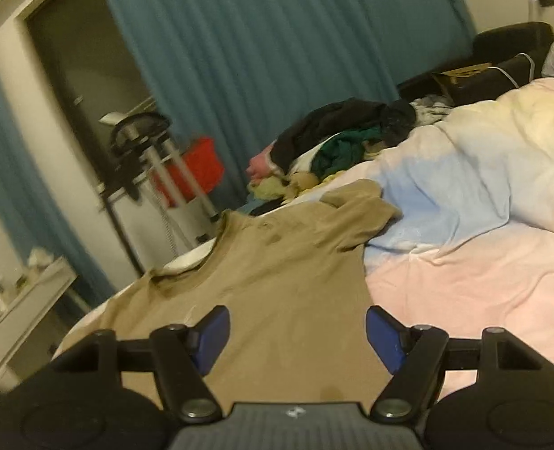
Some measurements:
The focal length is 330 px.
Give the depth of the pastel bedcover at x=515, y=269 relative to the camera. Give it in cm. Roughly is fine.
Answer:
25 centimetres
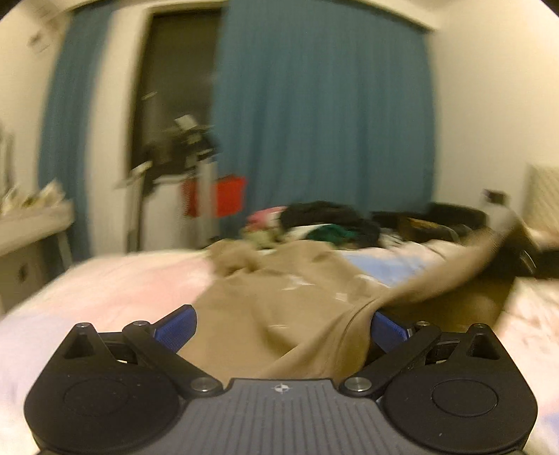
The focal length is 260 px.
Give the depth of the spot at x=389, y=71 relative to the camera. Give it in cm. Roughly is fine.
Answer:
163 centimetres
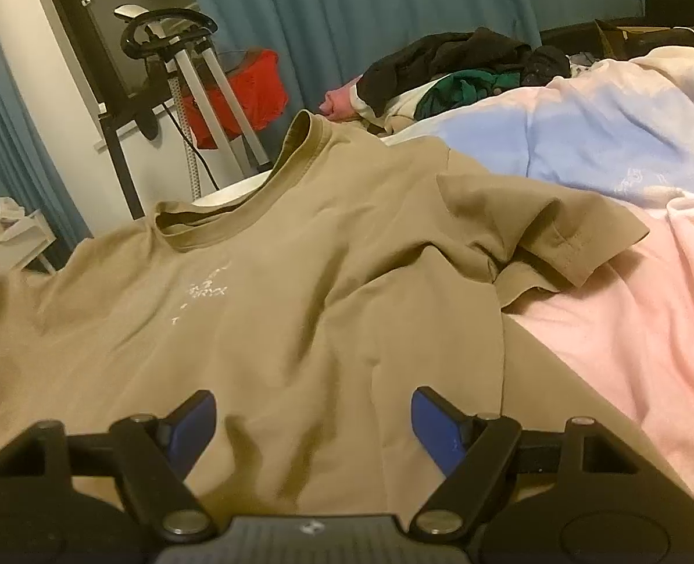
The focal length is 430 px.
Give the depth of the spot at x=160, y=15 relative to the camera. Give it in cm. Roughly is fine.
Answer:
88 centimetres
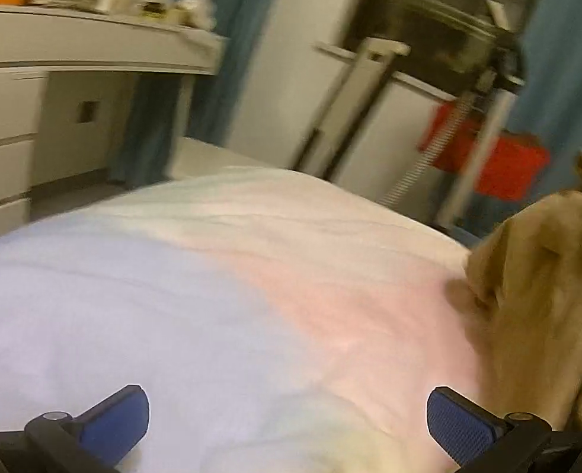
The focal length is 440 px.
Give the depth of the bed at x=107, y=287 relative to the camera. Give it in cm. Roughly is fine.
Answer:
28 centimetres
